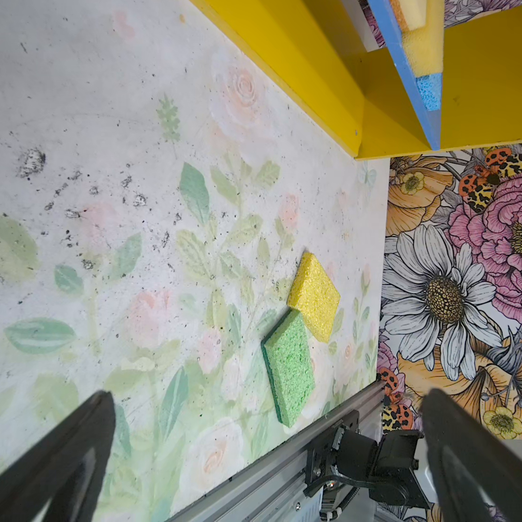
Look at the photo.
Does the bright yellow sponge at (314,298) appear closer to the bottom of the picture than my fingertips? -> no
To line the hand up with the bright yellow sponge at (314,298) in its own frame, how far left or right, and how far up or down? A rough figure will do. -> right by 7cm, down by 19cm
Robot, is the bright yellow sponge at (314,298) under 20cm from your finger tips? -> no
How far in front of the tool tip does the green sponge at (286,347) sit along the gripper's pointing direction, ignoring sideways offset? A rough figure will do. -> 22cm
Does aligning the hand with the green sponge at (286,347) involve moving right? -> yes
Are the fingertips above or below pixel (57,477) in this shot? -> above
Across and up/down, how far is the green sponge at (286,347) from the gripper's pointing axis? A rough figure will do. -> right by 2cm, down by 20cm
